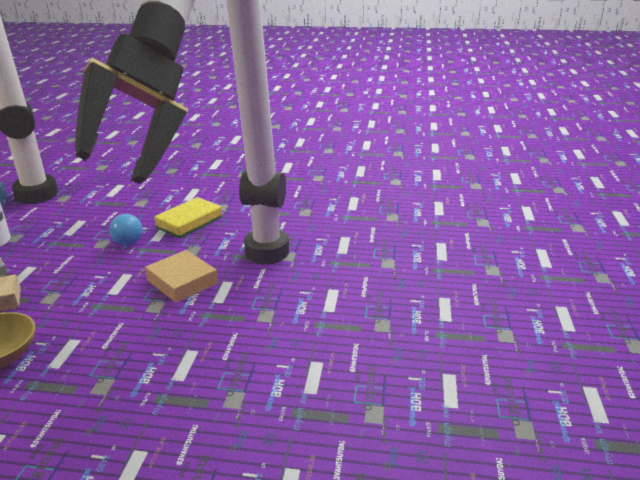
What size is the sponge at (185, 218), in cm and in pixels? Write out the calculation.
True span: about 11.8 cm
Endpoints: (161, 230), (217, 205)
Span in pixels = sqrt((217 - 161)^2 + (230 - 205)^2) = 61 px
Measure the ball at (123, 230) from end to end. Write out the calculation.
True span: about 5.4 cm
Endpoints: (114, 240), (136, 218)
Span in pixels = sqrt((136 - 114)^2 + (240 - 218)^2) = 31 px
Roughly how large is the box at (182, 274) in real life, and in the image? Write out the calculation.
True span: about 8.9 cm
Endpoints: (156, 286), (208, 264)
Span in pixels = sqrt((208 - 156)^2 + (286 - 264)^2) = 56 px
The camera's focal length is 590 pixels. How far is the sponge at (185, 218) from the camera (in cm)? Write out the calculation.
Depth = focal length * true span / span in pixels = 590 * 11.8 / 61 = 114.1 cm
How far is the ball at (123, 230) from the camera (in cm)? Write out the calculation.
Depth = focal length * true span / span in pixels = 590 * 5.4 / 31 = 102.8 cm
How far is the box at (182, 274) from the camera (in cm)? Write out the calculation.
Depth = focal length * true span / span in pixels = 590 * 8.9 / 56 = 93.8 cm
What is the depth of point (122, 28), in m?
3.066
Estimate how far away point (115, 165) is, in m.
1.403
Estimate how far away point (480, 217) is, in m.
1.146
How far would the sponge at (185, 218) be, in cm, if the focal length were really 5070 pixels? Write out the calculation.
Depth = focal length * true span / span in pixels = 5070 * 11.8 / 61 = 980.8 cm
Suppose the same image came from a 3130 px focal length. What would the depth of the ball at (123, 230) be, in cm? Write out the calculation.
Depth = focal length * true span / span in pixels = 3130 * 5.4 / 31 = 545.2 cm
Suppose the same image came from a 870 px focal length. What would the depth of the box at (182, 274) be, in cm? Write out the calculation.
Depth = focal length * true span / span in pixels = 870 * 8.9 / 56 = 138.3 cm
